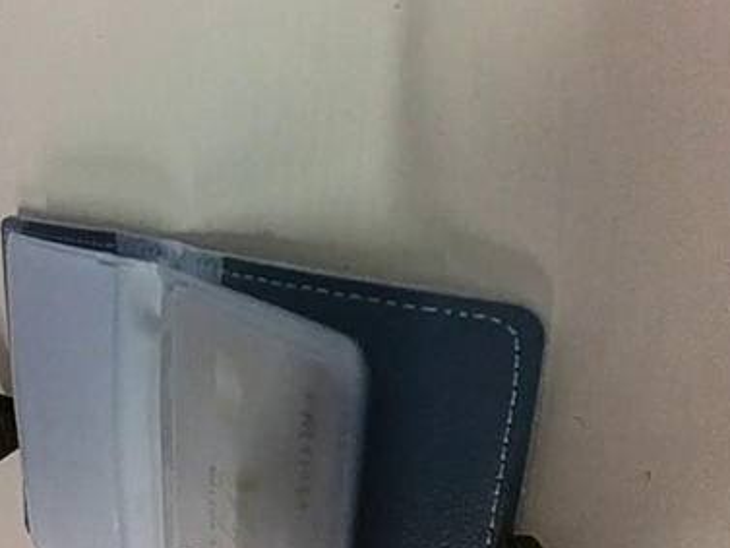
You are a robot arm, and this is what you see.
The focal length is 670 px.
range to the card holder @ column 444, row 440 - 10 cm
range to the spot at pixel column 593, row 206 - 9 cm
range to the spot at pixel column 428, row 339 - 10 cm
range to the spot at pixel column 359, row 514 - 11 cm
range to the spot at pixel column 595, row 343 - 9 cm
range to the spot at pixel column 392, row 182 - 11 cm
